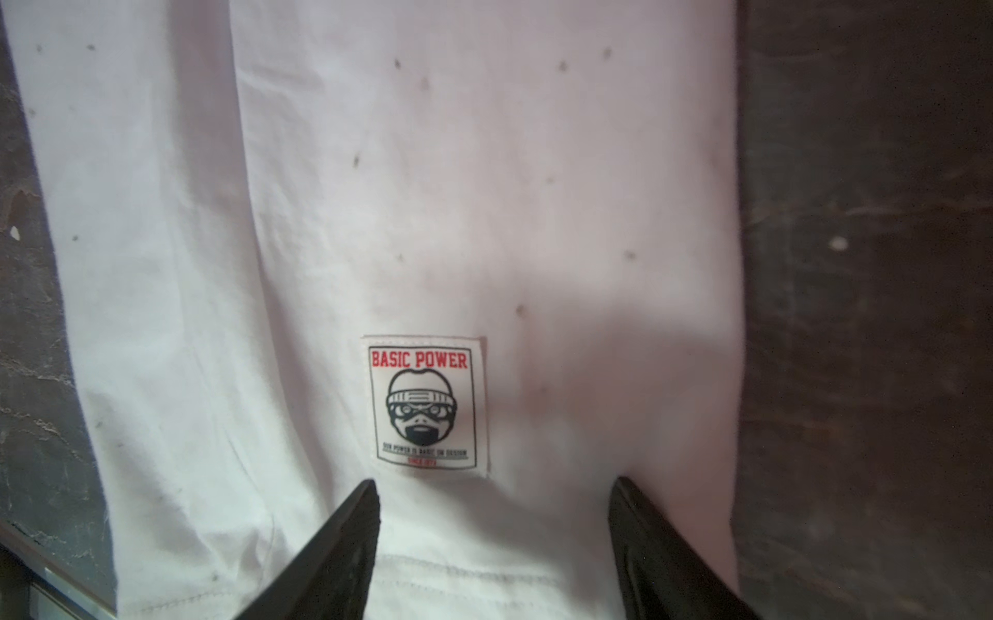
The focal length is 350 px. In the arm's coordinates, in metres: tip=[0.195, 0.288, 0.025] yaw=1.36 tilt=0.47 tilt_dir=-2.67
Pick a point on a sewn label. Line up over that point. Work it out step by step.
Sewn label: at (427, 404)
Going straight down, the gripper lands at: (495, 483)
Gap right in the image: about -0.019 m
Gap up in the image: about 0.022 m
Image right, in the arm's axes = (cos(yaw), sin(yaw)) = (cos(1.36), sin(1.36)) = (0.209, 0.978)
Image up, in the arm's axes = (-sin(yaw), cos(yaw)) = (-0.978, 0.209)
Move = gap right * image right + gap up * image up = -0.019 * (0.209, 0.978) + 0.022 * (-0.978, 0.209) = (-0.025, -0.014) m
New position = tip + move = (0.195, 0.288) + (-0.025, -0.014) = (0.170, 0.274) m
Distance to move = sqrt((-0.025)^2 + (-0.014)^2) = 0.029 m
Lined up to begin with (within 0.02 m)? 0.029 >= 0.02, so no
